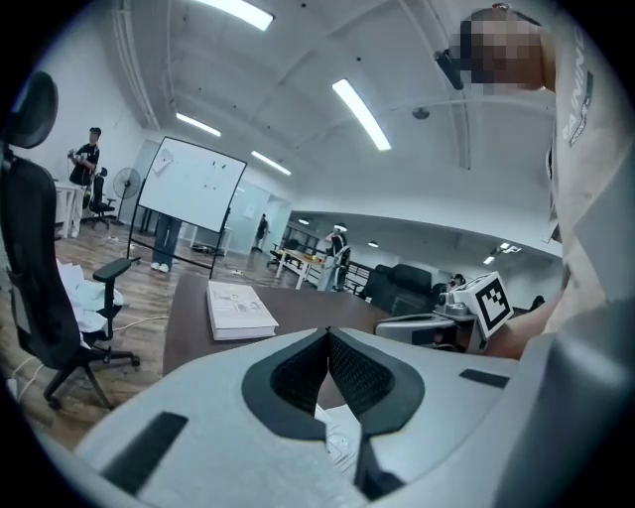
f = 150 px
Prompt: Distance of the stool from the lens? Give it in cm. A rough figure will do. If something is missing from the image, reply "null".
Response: null

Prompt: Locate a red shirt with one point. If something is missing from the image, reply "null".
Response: null

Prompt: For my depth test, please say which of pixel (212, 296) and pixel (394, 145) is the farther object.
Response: pixel (394, 145)

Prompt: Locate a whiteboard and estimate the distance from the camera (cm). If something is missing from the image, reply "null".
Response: (193, 193), 132cm

